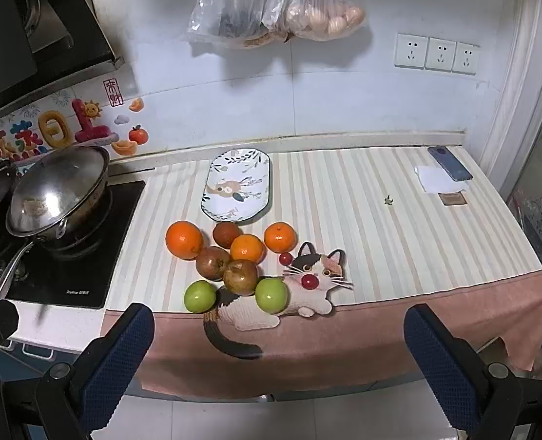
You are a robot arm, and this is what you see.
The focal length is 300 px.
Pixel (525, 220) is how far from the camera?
Approximately 69.2 centimeters.
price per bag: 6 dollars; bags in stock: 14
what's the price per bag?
6 dollars
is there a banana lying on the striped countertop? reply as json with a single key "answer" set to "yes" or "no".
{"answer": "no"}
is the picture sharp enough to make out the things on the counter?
yes, the counter and the things on it look fairly clear.
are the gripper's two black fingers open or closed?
open, wide apart
